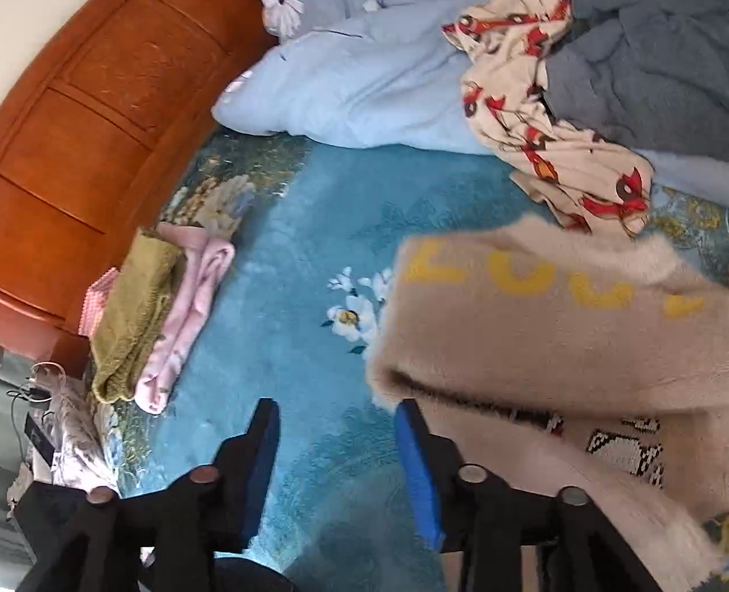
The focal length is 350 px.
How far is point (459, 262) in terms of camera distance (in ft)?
0.90

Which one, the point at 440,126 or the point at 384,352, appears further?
the point at 440,126

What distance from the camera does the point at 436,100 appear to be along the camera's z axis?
1.213 feet

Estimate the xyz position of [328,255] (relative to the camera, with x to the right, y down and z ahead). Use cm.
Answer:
(-4.4, -4.9, 42.9)

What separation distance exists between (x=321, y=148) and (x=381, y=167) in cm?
14.8

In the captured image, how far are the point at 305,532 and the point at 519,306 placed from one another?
28.5 centimetres

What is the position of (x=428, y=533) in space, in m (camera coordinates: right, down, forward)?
(0.016, 0.055, 0.069)

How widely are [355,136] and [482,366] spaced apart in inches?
14.00

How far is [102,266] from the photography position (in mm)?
752

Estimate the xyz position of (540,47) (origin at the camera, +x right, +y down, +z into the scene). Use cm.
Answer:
(19.1, -26.4, 27.0)

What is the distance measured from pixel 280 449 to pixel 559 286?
314 mm

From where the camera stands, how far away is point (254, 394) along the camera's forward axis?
0.40 m

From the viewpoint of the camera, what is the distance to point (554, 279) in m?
0.24

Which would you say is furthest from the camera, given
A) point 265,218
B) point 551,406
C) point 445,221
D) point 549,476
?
point 265,218

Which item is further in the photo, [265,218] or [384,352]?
[265,218]

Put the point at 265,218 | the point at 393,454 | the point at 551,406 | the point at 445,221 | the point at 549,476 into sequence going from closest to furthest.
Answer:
the point at 549,476
the point at 551,406
the point at 393,454
the point at 445,221
the point at 265,218

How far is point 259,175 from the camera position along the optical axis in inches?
23.89

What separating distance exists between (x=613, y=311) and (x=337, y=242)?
0.32m

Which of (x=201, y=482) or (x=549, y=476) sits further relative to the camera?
(x=549, y=476)

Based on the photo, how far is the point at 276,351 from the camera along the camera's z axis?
0.41 meters

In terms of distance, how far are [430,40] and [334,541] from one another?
1.955ft

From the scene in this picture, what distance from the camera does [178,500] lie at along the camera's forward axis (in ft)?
0.21

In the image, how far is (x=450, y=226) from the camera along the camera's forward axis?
1.153 ft
